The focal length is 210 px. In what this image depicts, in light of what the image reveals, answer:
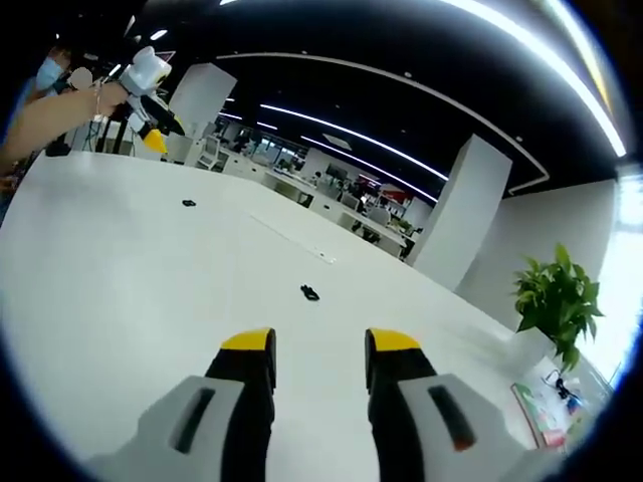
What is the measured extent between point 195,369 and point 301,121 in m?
5.362

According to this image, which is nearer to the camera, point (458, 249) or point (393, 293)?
point (393, 293)

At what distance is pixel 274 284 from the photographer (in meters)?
0.298

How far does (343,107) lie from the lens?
12.583 ft

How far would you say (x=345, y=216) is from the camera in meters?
2.629

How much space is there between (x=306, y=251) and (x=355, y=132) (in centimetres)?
453.1

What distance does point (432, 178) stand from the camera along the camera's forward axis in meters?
4.149

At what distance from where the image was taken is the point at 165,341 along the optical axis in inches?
4.73

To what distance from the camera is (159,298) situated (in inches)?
6.06

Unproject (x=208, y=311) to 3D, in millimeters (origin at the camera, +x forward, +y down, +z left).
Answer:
(181, 72, 112)

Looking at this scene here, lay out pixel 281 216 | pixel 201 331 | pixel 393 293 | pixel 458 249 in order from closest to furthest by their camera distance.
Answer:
pixel 201 331, pixel 393 293, pixel 281 216, pixel 458 249

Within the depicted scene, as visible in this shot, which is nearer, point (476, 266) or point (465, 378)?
point (465, 378)

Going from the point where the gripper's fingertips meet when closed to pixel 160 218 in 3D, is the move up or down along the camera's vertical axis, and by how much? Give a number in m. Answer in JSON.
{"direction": "up", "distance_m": 0.091}

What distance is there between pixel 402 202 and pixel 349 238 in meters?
4.028

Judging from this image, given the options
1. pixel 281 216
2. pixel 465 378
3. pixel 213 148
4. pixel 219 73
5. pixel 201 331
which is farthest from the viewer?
pixel 219 73

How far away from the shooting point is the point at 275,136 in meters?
4.822

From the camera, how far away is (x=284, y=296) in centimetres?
28.1

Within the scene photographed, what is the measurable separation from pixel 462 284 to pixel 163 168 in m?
3.466

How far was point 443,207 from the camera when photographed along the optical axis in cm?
238.6

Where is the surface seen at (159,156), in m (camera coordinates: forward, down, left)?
(1.584, -0.860, 1.663)

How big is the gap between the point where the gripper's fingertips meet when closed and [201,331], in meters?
0.123

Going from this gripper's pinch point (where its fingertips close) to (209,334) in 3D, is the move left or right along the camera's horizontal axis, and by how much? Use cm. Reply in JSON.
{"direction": "left", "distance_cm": 11.1}

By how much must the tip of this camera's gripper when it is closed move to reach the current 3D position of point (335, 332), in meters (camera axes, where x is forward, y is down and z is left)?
(0.126, 0.065, -0.007)

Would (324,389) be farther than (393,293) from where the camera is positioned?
No

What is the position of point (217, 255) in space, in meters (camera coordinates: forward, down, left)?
(0.285, 0.024, 0.152)

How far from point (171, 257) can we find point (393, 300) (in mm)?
456

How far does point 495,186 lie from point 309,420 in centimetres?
315.8
